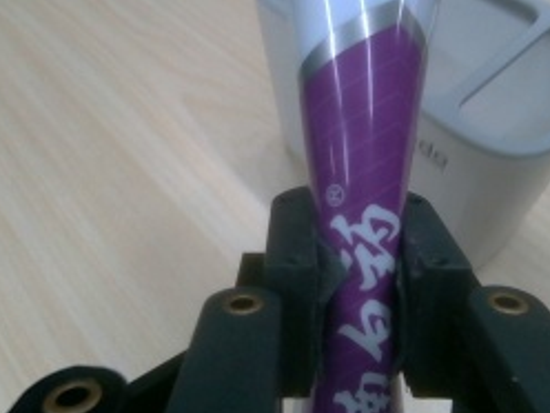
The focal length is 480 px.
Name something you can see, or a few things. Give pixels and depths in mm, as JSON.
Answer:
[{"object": "tube", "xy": [371, 127], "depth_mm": 80}]

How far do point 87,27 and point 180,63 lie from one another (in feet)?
0.304

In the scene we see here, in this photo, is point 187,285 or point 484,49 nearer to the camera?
point 484,49

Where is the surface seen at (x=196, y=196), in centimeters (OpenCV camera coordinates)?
(-4.7, -0.6, 29.1)

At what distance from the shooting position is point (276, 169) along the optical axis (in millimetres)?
295

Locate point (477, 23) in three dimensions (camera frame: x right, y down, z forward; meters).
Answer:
(0.094, -0.084, 0.215)

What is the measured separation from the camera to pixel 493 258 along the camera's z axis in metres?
0.251

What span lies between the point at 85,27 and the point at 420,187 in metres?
0.304

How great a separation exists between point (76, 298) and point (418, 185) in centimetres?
19.0

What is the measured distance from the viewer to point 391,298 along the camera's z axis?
81 mm

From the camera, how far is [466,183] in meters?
0.180

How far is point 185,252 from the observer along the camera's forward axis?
0.900ft

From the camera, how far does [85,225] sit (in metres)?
0.291

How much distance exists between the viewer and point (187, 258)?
0.894ft

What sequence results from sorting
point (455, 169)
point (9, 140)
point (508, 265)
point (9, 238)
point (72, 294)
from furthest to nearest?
1. point (9, 140)
2. point (9, 238)
3. point (72, 294)
4. point (508, 265)
5. point (455, 169)

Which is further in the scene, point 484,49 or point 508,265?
point 508,265

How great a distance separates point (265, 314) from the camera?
0.066 metres

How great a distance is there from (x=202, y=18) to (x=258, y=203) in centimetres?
17.3
